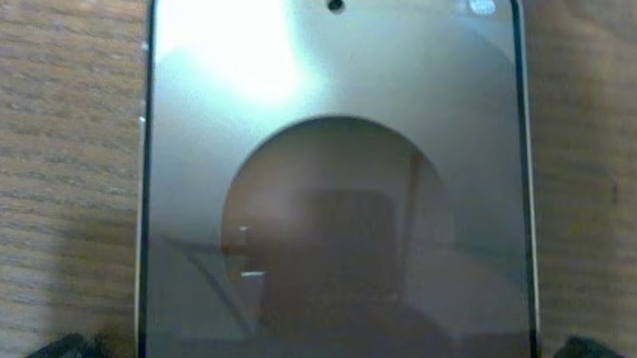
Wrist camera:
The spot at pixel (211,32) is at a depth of 4.2 in.
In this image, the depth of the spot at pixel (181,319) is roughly 3.9 in.
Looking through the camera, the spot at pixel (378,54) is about 4.3 in away.
